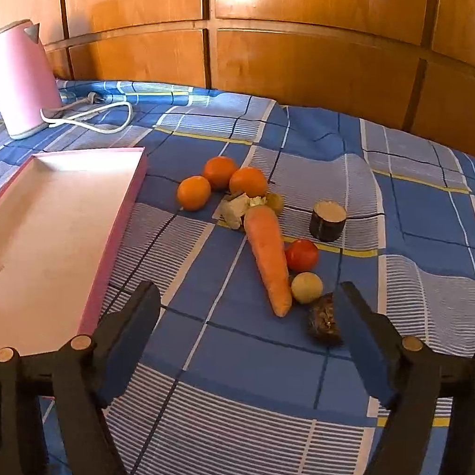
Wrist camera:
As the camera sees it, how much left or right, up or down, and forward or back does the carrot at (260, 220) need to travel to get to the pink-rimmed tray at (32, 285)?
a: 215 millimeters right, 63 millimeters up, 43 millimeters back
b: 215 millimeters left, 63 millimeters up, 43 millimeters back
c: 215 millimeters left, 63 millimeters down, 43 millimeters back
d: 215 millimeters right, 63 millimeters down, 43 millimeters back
c: 215 millimeters left, 63 millimeters down, 43 millimeters back
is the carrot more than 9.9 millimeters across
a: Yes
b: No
a: Yes
